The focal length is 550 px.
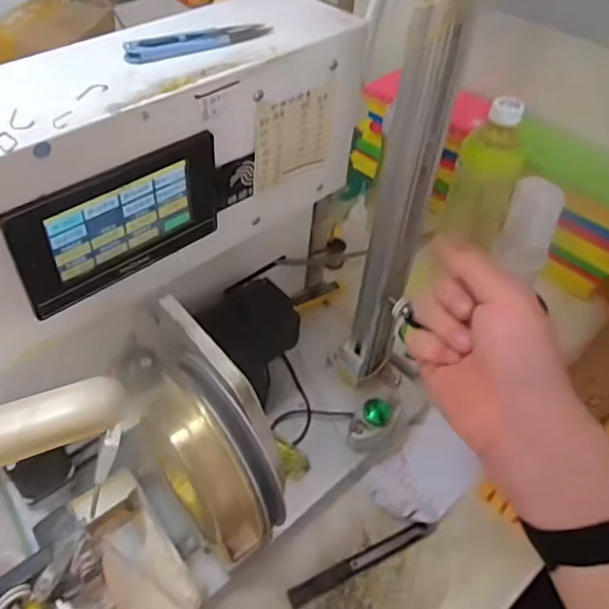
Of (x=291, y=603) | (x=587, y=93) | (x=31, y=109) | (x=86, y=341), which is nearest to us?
(x=31, y=109)

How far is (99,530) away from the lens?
0.444 metres

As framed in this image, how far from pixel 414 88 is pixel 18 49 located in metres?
0.518

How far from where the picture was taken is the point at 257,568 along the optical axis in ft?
1.501

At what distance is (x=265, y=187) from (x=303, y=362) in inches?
8.56

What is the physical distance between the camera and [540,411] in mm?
354

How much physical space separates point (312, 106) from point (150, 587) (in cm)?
36.4

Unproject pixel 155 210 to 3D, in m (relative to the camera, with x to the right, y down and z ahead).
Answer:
(-0.096, -0.061, 0.337)

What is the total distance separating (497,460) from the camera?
1.238 feet

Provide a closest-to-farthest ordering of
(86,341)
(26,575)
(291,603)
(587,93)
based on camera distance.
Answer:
1. (26,575)
2. (86,341)
3. (291,603)
4. (587,93)

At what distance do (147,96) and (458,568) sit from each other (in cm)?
41.9

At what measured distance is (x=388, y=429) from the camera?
517mm

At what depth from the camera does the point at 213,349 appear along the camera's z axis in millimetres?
343

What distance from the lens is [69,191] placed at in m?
0.283

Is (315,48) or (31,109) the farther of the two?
(315,48)

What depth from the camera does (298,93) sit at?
0.362 metres

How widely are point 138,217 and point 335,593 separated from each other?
32.3cm

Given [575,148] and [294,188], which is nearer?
[294,188]

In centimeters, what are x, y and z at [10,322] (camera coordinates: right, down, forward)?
(-17.5, 1.0, 31.2)

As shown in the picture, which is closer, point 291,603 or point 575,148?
point 291,603

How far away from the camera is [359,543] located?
0.489 metres

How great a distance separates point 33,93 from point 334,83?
0.207m

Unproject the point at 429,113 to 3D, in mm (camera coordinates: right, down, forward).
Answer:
(78, -123, 344)
